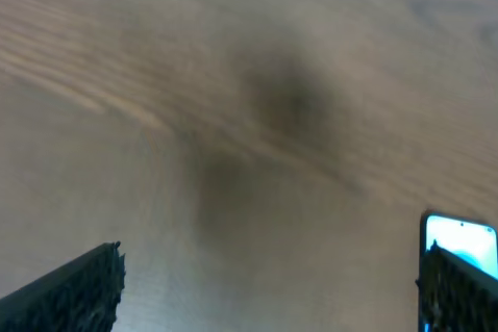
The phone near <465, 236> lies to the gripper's right.
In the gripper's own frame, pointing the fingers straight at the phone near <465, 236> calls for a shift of 0.174 m right and 0.138 m down.
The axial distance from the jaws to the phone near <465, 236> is 0.168 m.
